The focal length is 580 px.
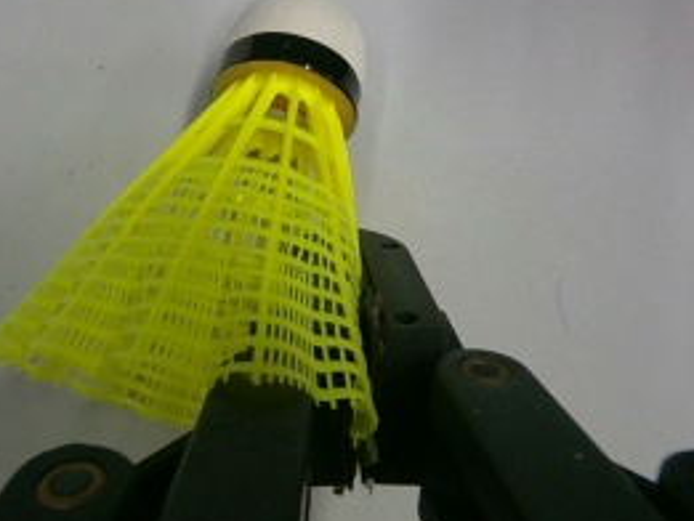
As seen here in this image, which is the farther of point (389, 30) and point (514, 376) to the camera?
point (389, 30)

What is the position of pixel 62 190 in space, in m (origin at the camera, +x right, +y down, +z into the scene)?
(-0.058, -0.014, 0.112)

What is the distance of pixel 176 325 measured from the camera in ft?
0.235

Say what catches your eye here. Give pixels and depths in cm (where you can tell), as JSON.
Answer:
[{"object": "white cork nose", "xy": [299, 25], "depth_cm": 9.1}, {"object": "mesh skirt", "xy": [230, 288]}]

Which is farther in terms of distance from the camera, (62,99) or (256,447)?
(62,99)

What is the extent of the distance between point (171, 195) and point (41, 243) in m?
0.049

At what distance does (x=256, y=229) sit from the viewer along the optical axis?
0.075 metres

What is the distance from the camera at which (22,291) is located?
0.108 m

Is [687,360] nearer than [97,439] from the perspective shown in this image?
No

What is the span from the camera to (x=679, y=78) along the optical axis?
14.2 centimetres

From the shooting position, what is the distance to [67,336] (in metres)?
0.072

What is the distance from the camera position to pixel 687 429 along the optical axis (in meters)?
0.133

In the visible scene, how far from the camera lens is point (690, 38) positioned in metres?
0.144

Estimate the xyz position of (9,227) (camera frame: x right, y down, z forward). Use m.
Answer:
(-0.067, -0.007, 0.109)

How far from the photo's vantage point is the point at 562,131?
0.135 meters

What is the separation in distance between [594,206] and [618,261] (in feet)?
0.044

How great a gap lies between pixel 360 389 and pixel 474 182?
2.67 inches

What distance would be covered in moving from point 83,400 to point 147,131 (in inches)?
2.20
